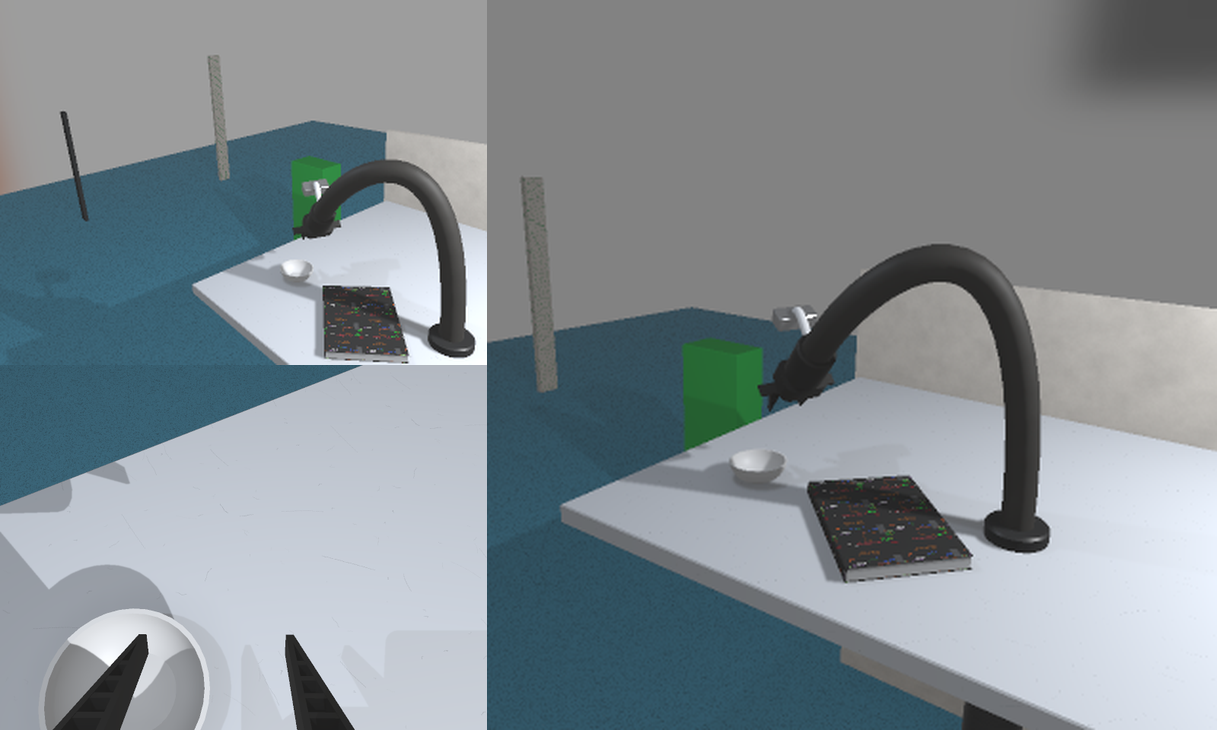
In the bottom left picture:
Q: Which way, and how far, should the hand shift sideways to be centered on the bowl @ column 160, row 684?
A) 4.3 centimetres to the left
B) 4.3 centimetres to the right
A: A
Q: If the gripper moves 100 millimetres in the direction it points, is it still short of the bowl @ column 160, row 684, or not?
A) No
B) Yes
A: A
